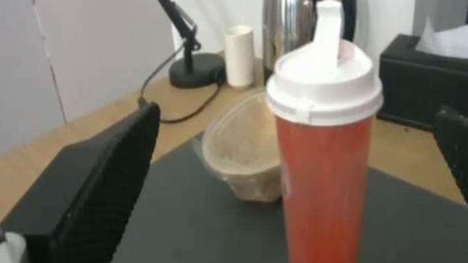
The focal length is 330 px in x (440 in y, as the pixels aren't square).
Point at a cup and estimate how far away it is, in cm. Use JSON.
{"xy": [239, 36], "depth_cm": 72.7}
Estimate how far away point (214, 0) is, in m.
1.027
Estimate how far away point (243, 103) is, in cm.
53.0
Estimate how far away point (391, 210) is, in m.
0.428
